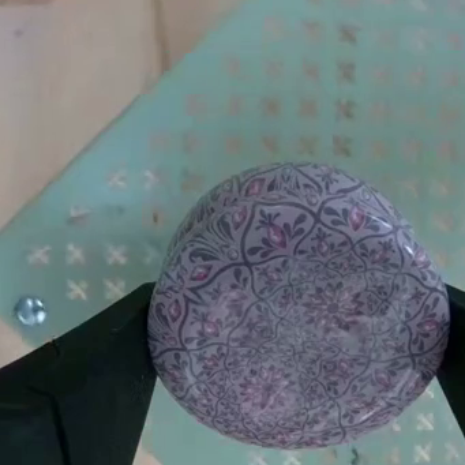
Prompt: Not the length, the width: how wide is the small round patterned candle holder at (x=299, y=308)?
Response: 6.1 cm.

